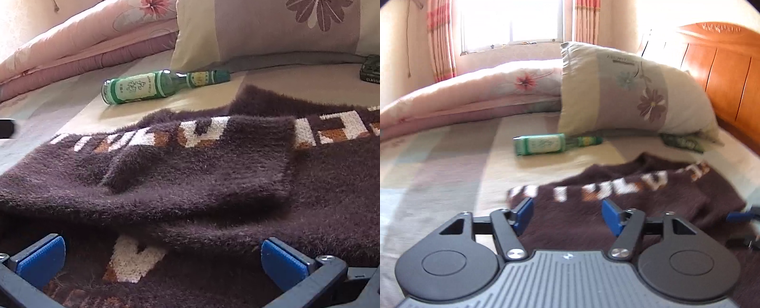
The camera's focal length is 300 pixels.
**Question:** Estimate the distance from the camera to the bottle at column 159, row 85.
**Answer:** It's about 0.513 m away.

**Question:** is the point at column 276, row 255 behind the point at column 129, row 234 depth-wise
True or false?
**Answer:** false

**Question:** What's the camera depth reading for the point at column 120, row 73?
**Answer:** The depth is 0.768 m.

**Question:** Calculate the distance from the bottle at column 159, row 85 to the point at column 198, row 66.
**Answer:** Somewhere around 0.078 m.

